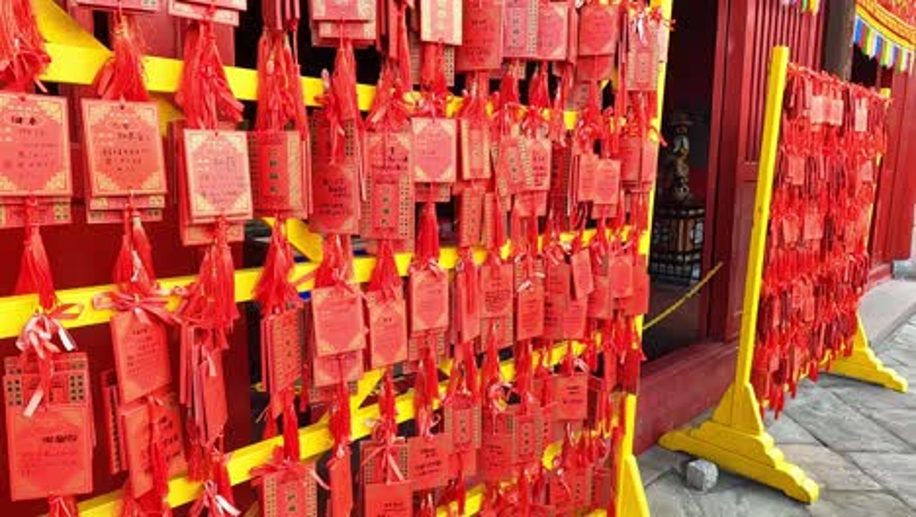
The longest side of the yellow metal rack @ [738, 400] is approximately 1.9m.
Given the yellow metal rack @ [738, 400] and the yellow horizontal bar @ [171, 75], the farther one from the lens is the yellow metal rack.
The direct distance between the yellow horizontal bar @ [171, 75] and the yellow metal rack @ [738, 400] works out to 2.9m.
